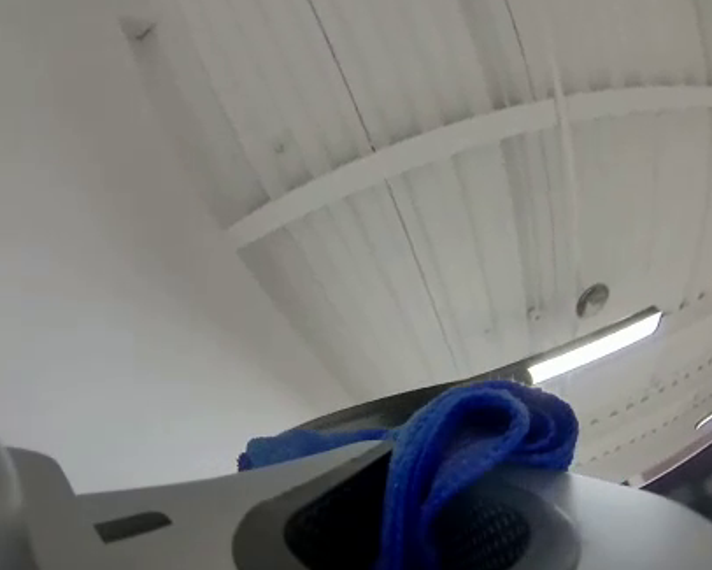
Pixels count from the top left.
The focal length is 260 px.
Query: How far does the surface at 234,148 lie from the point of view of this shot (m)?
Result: 1.164
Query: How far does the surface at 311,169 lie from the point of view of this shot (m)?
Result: 1.191
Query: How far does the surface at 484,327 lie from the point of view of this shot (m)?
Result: 1.570
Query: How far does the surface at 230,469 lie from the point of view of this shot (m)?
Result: 0.773
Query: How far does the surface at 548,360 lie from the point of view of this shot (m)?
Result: 1.062
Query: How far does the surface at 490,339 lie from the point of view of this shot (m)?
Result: 1.625
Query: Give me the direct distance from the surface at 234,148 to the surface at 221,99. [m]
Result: 0.233
